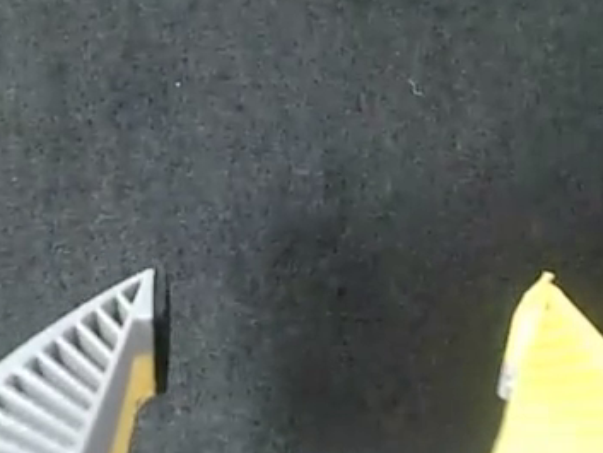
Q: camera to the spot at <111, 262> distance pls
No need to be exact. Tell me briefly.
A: Around 0.15 m.
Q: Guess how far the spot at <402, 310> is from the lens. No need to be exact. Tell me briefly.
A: 0.15 m from the camera.
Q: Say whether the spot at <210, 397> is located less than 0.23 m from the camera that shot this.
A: Yes
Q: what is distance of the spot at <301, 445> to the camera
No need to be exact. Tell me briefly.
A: 0.15 m or so.
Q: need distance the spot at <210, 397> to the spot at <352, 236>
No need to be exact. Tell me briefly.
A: The distance is about 0.04 m.
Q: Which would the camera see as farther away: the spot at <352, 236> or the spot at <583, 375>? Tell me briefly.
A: Farther: the spot at <352, 236>
